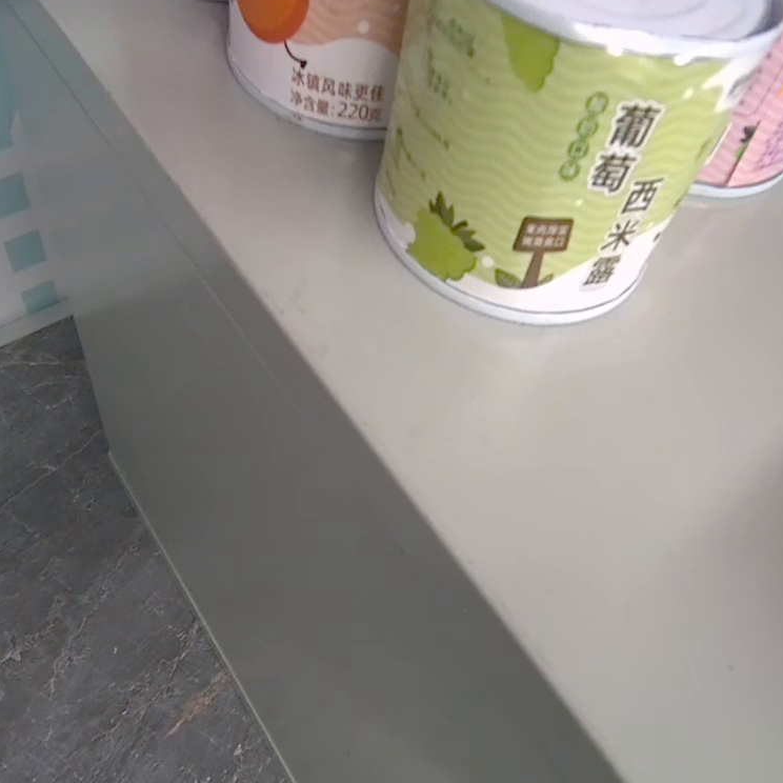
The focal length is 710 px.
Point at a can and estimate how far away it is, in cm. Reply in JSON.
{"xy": [602, 2], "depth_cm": 13.1}
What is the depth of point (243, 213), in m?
0.181
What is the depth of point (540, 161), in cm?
14.2
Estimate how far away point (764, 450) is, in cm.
16.0
